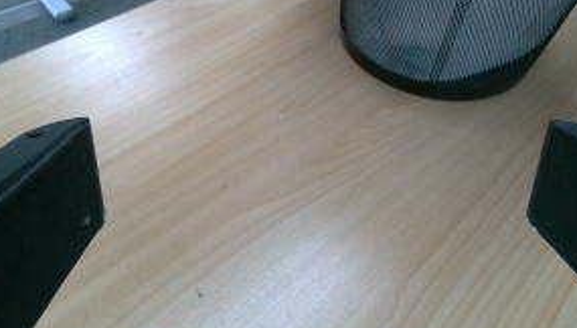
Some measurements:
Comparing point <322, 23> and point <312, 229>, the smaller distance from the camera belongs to point <312, 229>.
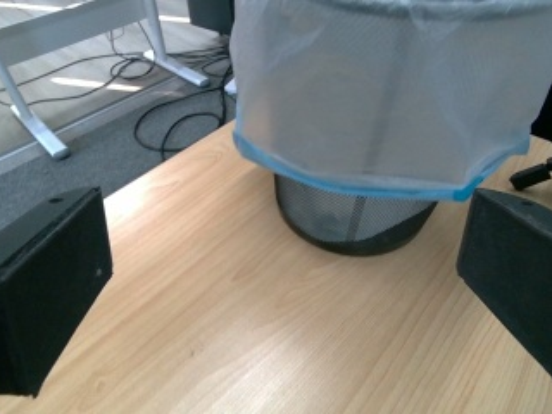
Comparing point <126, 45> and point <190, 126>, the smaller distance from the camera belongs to point <190, 126>.
